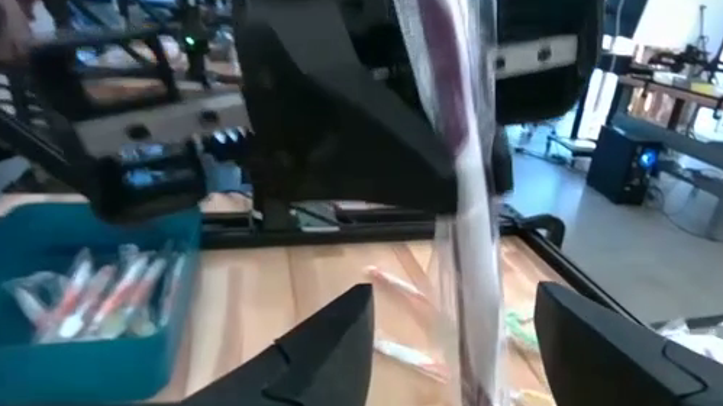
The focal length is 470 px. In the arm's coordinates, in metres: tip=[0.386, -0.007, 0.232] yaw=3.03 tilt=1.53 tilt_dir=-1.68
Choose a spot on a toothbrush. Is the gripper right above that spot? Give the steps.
Toothbrush: at (460, 231)
Going straight down, the gripper lands at: (466, 306)
Gap right in the image ≈ -0.004 m
Gap up in the image ≈ -0.006 m, ignoring height (the point only appears above the landing spot because of the viewpoint)
Image right, in the arm's axes = (cos(yaw), sin(yaw)) = (cos(3.03), sin(3.03)) = (-0.994, 0.111)
Image up, in the arm's axes = (-sin(yaw), cos(yaw)) = (-0.111, -0.994)
Move = gap right · image right + gap up · image up = -0.004 · (-0.994, 0.111) + (-0.006) · (-0.111, -0.994) = (0.005, 0.006) m
New position = tip + move = (0.386, -0.007) + (0.005, 0.006) = (0.391, -0.001) m
Distance to move = √(0.005² + 0.006²) = 0.008 m
Lined up (within 0.02 m)? 0.008 < 0.02, so yes
